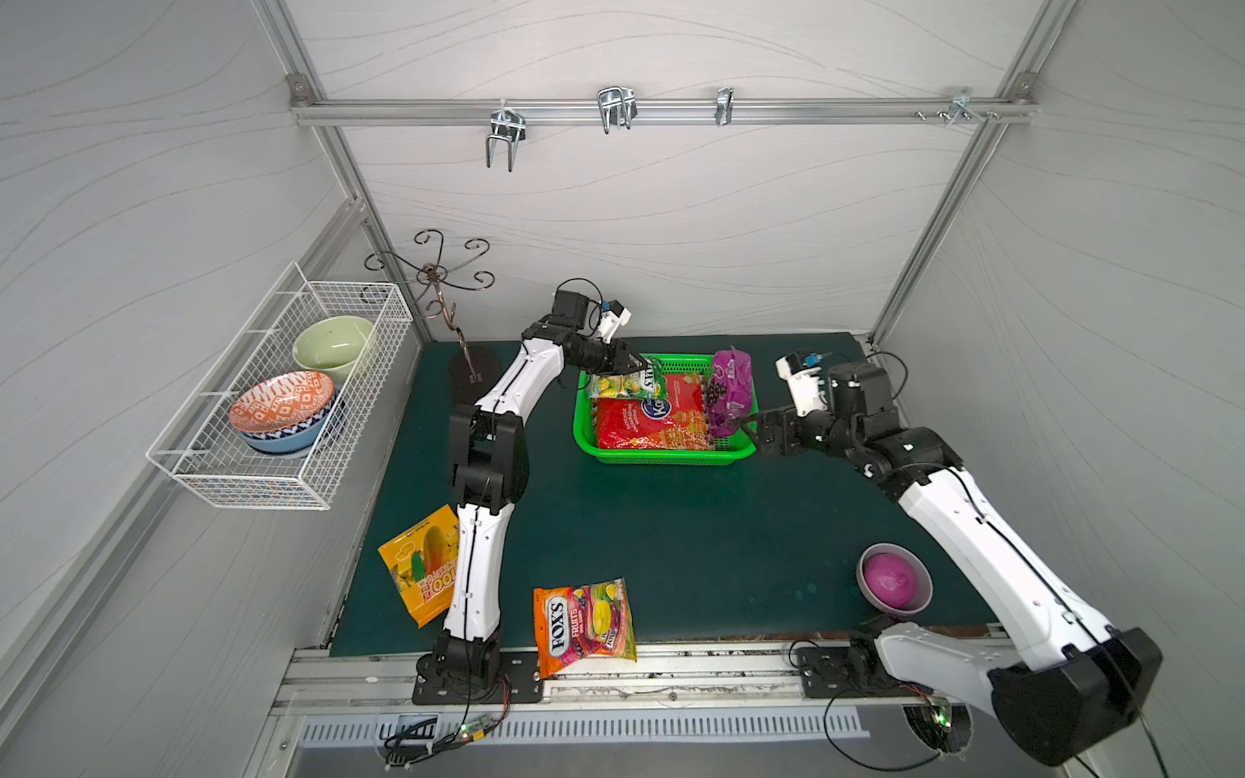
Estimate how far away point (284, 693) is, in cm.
74.0
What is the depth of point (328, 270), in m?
0.84
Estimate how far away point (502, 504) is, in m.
0.62
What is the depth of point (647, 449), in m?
0.93
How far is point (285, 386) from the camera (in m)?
0.65
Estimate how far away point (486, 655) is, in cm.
66.1
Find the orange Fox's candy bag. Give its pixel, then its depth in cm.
(574, 624), 78.1 cm
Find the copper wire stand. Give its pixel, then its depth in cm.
(430, 275), 90.4 cm
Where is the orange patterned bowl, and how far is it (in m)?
(273, 402), 0.642 m
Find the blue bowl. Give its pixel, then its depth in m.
(298, 435), 0.582 m
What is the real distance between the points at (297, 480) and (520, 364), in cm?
30.0
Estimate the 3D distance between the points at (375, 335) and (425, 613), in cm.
45.4
